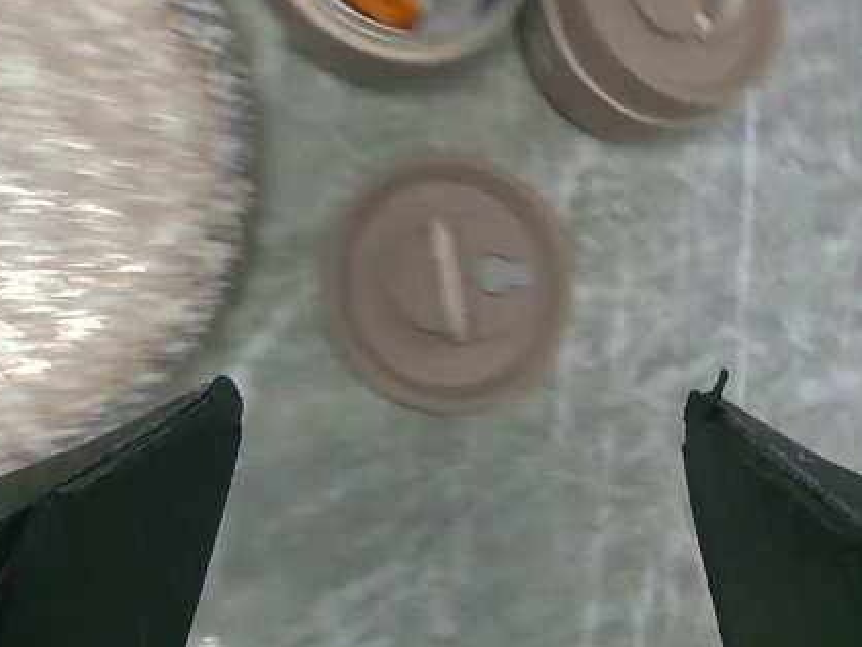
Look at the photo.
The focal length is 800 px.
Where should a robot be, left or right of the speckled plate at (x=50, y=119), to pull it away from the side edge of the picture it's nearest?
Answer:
right
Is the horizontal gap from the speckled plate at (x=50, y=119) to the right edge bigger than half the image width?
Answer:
yes
